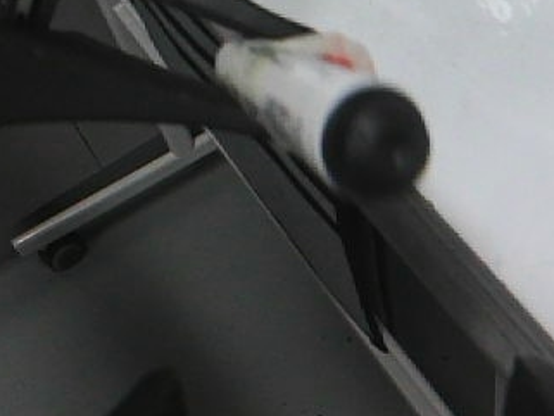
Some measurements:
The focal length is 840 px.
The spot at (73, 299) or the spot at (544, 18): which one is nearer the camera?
The spot at (544, 18)
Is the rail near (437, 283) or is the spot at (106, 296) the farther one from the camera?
The spot at (106, 296)
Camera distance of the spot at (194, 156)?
1.38 meters
